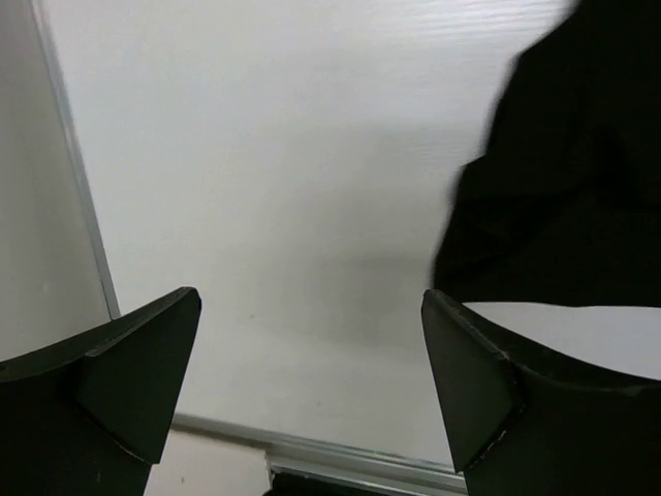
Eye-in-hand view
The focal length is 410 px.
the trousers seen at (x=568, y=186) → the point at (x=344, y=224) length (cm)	15
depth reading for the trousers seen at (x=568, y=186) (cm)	25
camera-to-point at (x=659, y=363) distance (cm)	28
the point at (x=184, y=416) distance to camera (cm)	45
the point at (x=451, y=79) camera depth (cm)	26
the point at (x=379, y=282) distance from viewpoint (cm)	32
